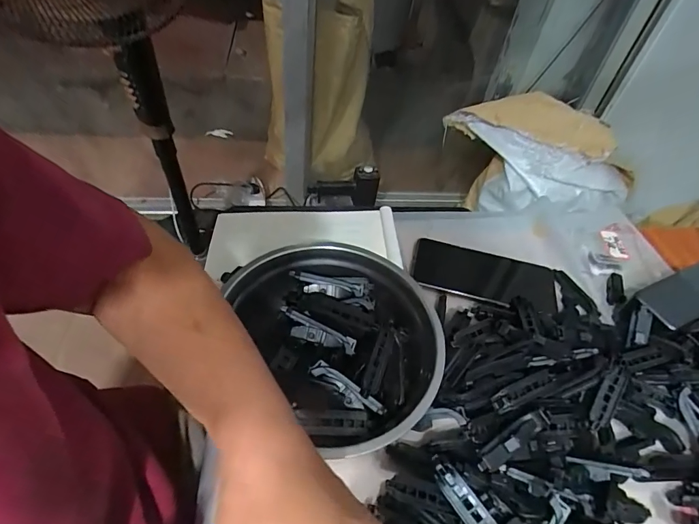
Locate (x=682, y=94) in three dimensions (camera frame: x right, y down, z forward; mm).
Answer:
(886, -446, 1105)

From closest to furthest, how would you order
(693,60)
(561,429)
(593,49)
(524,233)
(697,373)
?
1. (561,429)
2. (697,373)
3. (524,233)
4. (693,60)
5. (593,49)

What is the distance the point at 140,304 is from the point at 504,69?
1304 millimetres

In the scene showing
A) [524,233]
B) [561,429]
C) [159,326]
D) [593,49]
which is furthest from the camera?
[593,49]

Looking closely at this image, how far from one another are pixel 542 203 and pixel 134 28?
642 mm

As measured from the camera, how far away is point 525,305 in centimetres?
44.8

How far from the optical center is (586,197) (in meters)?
1.031

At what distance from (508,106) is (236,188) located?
0.806m

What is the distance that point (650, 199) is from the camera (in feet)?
4.495

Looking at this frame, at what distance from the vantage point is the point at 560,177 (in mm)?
1018

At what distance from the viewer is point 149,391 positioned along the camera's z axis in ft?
1.408

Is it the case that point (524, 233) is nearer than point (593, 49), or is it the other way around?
point (524, 233)

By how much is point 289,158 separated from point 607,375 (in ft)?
4.075

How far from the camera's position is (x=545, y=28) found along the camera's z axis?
1.104 metres

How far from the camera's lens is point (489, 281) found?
0.526 m

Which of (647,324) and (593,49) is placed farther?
(593,49)

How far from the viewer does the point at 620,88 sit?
1.093m

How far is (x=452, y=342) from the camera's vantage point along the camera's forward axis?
41.1cm

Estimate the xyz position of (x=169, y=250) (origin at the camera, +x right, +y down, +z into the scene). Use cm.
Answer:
(-12.7, -0.8, 29.4)

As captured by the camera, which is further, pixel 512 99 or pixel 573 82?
pixel 573 82

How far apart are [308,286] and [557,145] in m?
0.873

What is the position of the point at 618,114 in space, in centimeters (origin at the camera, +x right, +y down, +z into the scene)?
(74.2, -40.7, 114.8)

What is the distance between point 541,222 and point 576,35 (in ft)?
2.820
